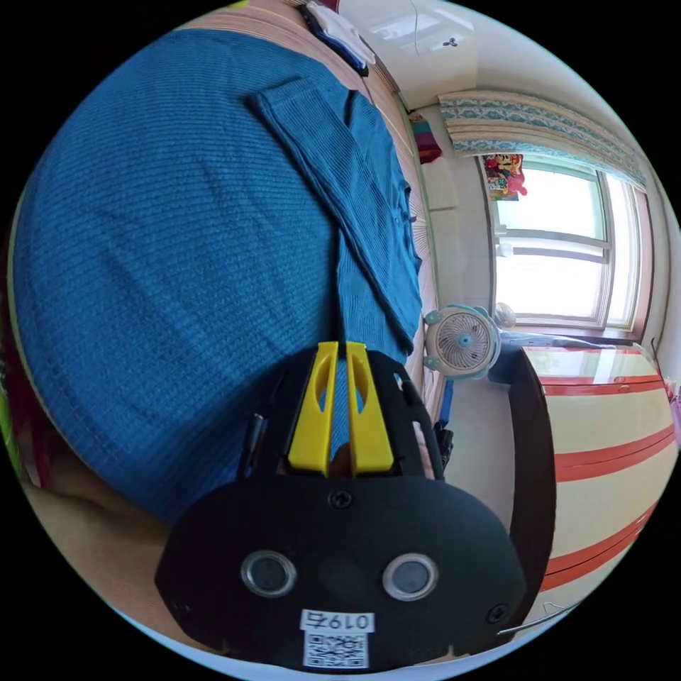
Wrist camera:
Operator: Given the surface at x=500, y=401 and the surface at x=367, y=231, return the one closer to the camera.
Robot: the surface at x=367, y=231
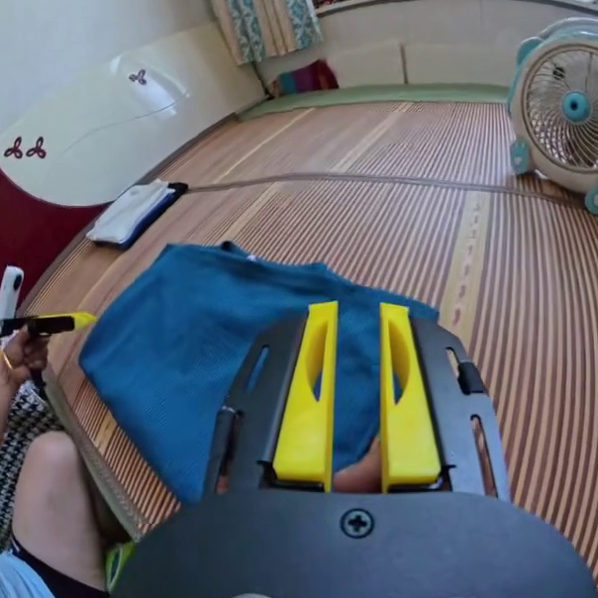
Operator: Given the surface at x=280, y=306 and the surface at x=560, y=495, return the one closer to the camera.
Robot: the surface at x=560, y=495
